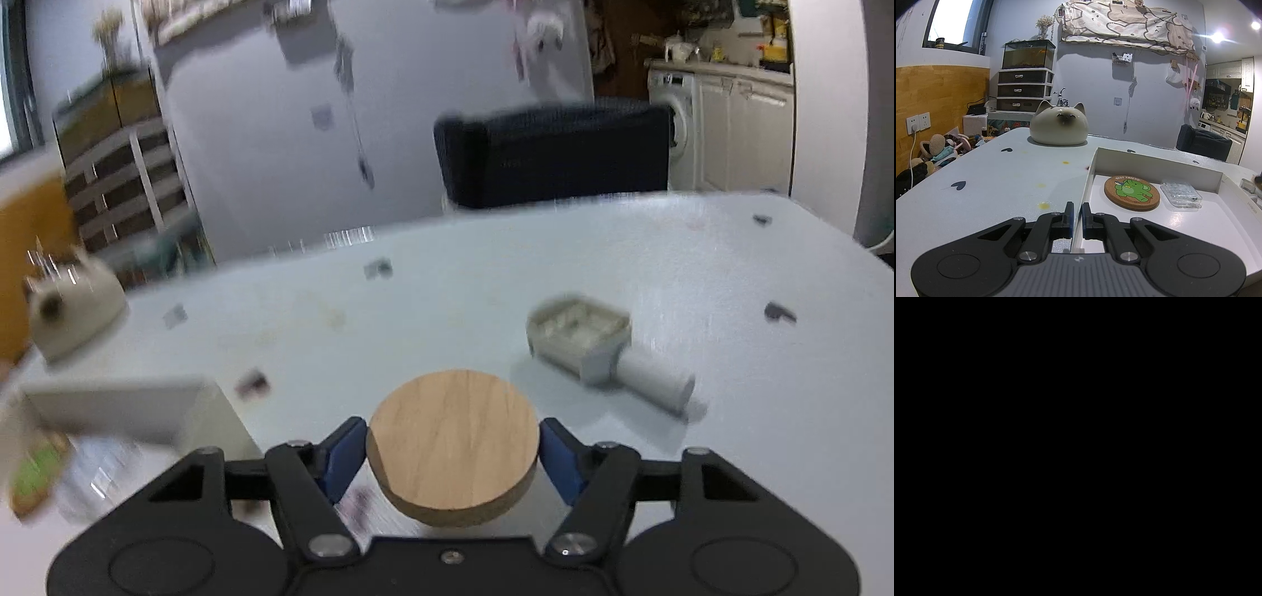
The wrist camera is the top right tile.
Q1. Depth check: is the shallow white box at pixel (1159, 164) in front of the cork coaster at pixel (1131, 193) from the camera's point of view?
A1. No

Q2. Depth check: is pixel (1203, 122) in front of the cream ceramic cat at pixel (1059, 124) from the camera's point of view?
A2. No

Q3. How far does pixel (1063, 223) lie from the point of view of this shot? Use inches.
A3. 3.8 in

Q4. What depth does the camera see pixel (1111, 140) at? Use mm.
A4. 604 mm

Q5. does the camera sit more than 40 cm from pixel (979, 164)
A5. No

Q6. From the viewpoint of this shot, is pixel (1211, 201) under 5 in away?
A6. No

